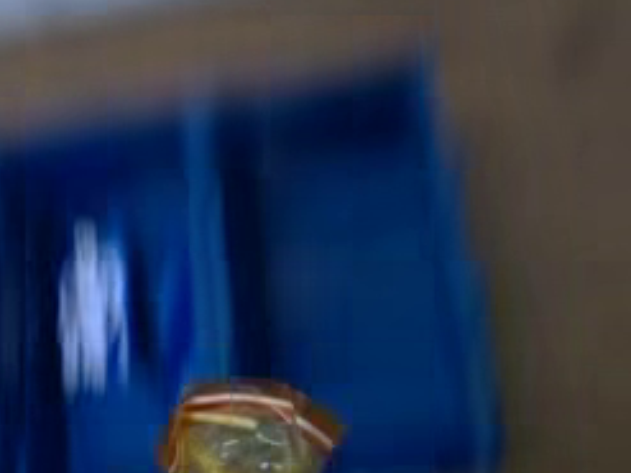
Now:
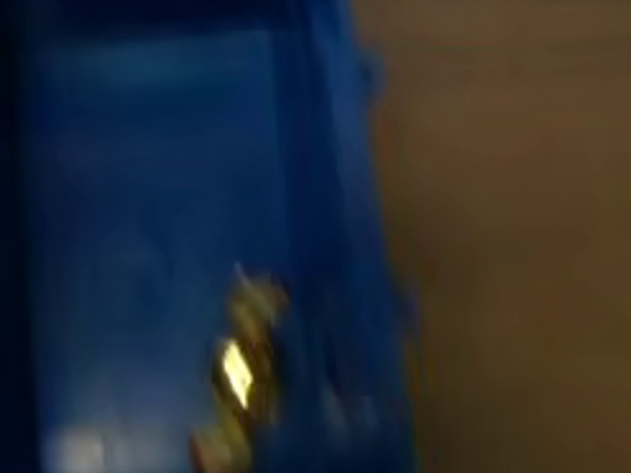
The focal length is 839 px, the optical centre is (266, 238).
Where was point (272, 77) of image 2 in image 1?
[414, 187]
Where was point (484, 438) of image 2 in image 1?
[573, 413]
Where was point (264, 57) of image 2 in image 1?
[408, 175]
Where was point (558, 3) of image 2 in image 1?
[608, 124]
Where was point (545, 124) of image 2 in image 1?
[604, 203]
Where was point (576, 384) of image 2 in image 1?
out of view
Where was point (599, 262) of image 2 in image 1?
out of view
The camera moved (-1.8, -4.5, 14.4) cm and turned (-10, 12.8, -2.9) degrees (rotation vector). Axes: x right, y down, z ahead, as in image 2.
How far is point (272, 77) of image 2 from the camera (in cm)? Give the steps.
In image 1: (414, 187)
Lens distortion: small
Corrected for the turn = (414, 187) rotated by (10, -12.8, 2.9) degrees = (232, 41)
Parallax in x = 232 − 272 = -40 px
Pixels from centre = 232 − 266 = -34 px
Depth = (focal length × move right − pixels from centre × move ahead) / parallax = (839 × (-1.8) − (-34) × 14.4) / (-40) = (-1510.2 − (-489.6)) / (-40) = -1020.6 / (-40) = 25.5 cm
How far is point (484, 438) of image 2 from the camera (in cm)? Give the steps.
In image 1: (573, 413)
Lens distortion: small
Corrected for the turn = (573, 413) rotated by (10, -12.8, 2.9) degrees = (364, 268)
Parallax in y = 268 − 438 = -170 px
Pixels from centre = 268 − 238 = 30 px
Depth = (focal length × move down − pixels from centre × move ahead) / parallax = (839 × (-4.5) − 30 × 14.4) / (-170) = (-3775.5 − 432) / (-170) = -4207.5 / (-170) = 24.8 cm
